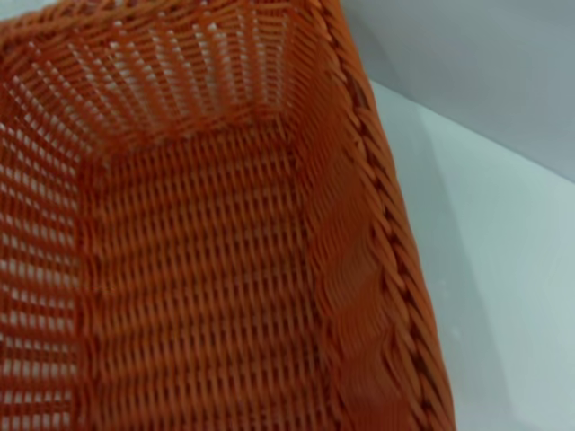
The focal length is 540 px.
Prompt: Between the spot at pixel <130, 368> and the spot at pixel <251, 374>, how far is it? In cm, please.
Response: About 7.3 cm.

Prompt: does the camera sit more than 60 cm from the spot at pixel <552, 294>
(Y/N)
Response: N

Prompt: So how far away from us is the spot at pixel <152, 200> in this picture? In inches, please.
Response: Roughly 14.3 in.

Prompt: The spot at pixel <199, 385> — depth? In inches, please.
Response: Maybe 12.2 in.

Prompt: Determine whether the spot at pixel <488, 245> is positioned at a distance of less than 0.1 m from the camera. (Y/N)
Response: N

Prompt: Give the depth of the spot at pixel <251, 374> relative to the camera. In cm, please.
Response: I'd say 30.8 cm.

